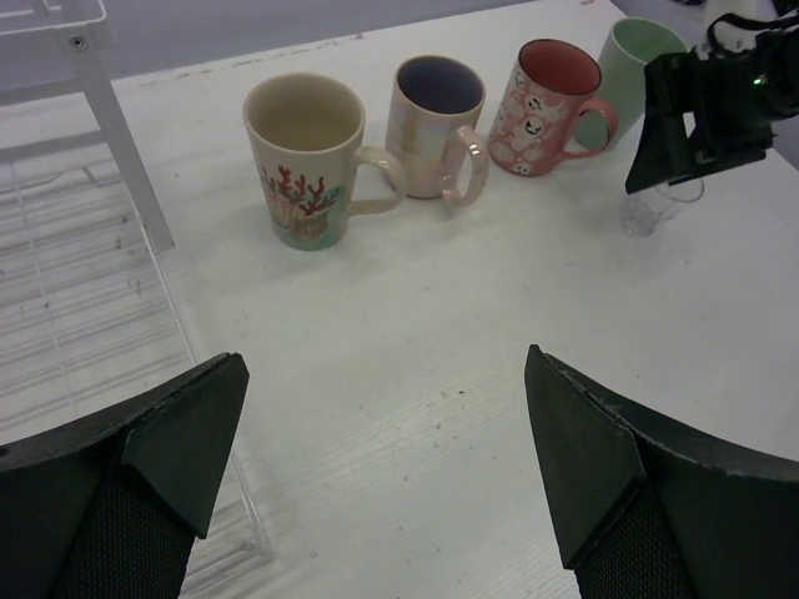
viewer distance to the cream mug near [303, 117] - 16.1in
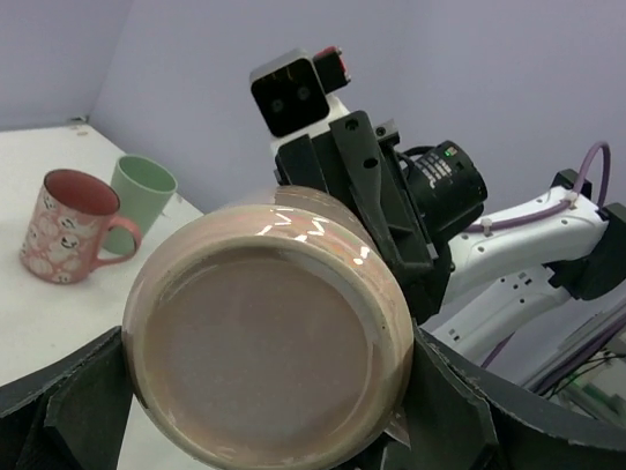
viewer distance to the cream mug near [267, 323] - 4.6in
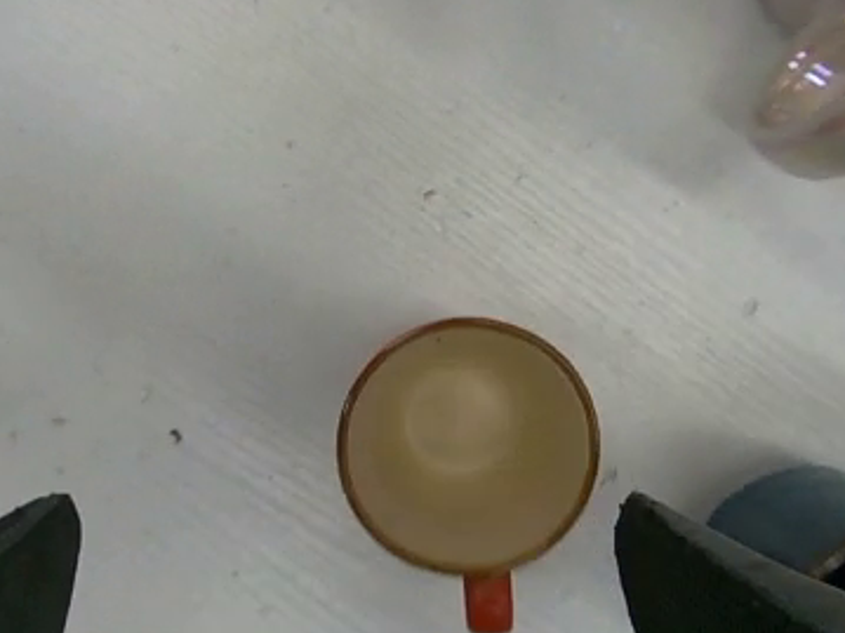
viewer distance to the dark blue mug near [834, 525] - 8.3in
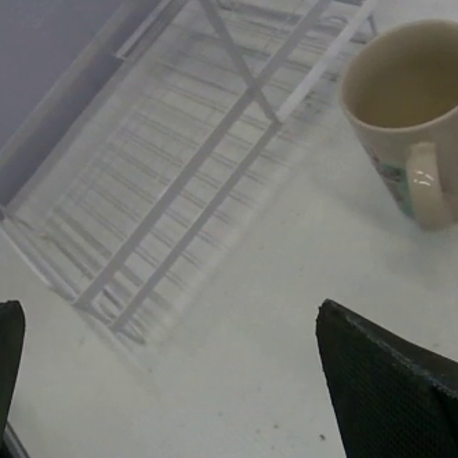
viewer distance to the cream mug near [416, 90] - 15.3in
